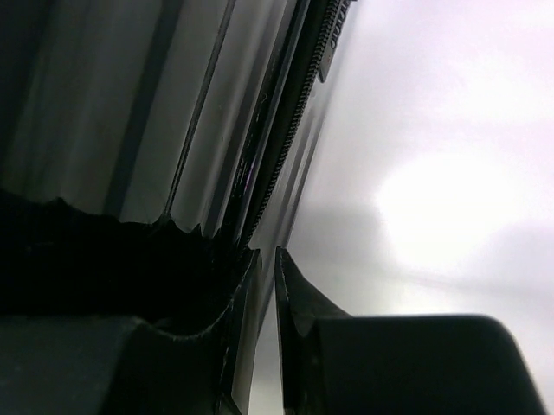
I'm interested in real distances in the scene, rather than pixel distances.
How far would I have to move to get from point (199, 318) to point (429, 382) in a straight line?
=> Around 2.1 in
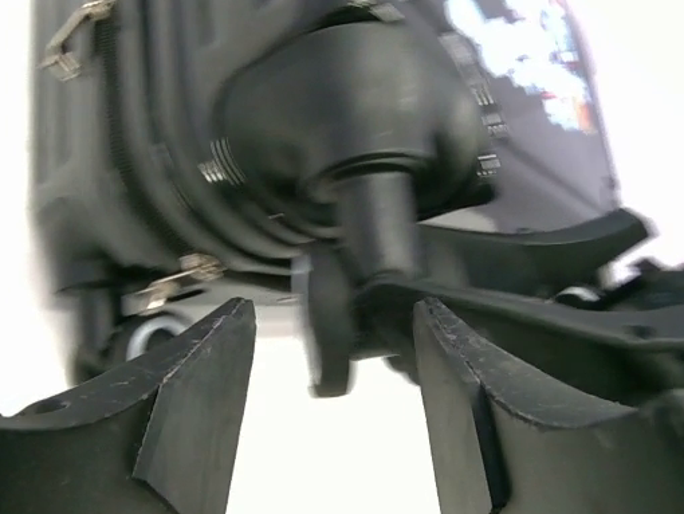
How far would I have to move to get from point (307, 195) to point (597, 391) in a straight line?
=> Around 4.4 in
